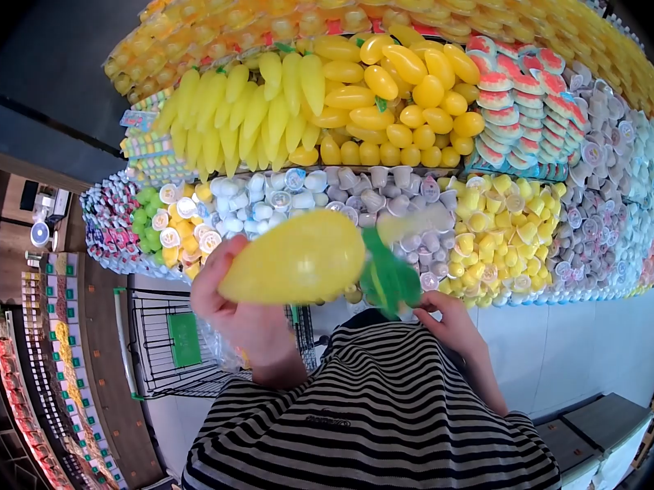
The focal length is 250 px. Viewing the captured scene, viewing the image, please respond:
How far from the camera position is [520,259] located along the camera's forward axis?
0.452 m

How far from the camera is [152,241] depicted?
60.7cm

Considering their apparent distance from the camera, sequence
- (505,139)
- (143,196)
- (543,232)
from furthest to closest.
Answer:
(143,196)
(543,232)
(505,139)

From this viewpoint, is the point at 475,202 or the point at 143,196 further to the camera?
the point at 143,196

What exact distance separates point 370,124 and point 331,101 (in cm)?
7.8

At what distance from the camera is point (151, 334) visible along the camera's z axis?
0.874 m

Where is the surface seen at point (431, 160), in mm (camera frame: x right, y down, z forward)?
(204, -168, 447)

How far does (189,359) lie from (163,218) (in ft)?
2.547

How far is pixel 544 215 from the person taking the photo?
41.6 cm

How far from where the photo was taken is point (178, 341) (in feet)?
3.196

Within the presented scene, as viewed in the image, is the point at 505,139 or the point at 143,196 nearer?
the point at 505,139

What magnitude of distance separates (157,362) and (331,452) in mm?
1081

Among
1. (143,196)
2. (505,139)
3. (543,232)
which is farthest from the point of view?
(143,196)

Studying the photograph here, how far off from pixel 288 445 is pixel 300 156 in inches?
17.91

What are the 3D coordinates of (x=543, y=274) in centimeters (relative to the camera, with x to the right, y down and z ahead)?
(54.1, 6.7, 45.3)

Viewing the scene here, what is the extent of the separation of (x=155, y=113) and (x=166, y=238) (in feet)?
1.122

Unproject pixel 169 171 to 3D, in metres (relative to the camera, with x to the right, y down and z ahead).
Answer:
(-0.419, -0.201, 0.557)

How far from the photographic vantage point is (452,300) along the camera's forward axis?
37.2 cm

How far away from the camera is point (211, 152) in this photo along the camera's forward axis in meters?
0.473

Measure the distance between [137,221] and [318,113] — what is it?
0.604 m

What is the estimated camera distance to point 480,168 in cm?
42.7

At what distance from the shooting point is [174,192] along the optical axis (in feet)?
1.955
